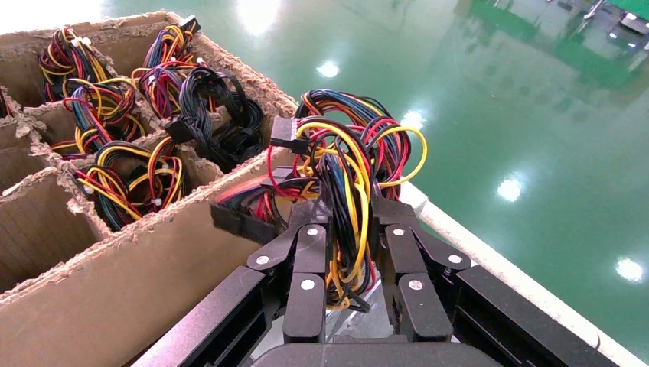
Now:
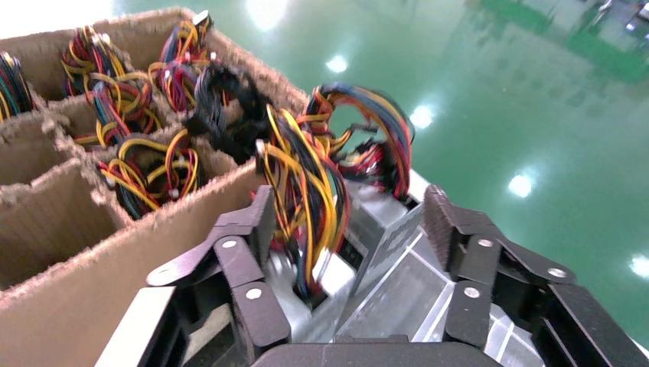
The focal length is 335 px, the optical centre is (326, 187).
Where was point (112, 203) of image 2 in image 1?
[90, 214]
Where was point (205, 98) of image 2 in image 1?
[190, 103]
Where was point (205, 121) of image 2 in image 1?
[190, 128]
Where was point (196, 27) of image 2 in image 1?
[182, 31]
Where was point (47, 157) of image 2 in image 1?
[21, 166]
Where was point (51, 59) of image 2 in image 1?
[29, 62]
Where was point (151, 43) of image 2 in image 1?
[136, 47]
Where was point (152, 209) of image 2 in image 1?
[133, 219]
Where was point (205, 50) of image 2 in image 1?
[191, 55]
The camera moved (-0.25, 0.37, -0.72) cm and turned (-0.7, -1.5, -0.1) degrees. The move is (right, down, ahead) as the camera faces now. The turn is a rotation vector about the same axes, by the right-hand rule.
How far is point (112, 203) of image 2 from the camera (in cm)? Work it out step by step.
In image 1: (90, 214)
Lens distortion: small
Corrected for the turn = (90, 214) rotated by (0.7, 1.5, 0.1) degrees = (103, 209)
Parallax in x = 103 - 112 = -9 px, too small to triangulate
Depth by eye ≈ 25.3 cm
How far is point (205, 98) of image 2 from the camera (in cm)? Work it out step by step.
In image 1: (190, 103)
Lens distortion: small
Corrected for the turn = (190, 103) rotated by (0.7, 1.5, 0.1) degrees = (200, 99)
Parallax in x = 200 - 205 = -5 px, too small to triangulate
Depth by eye ≈ 30.9 cm
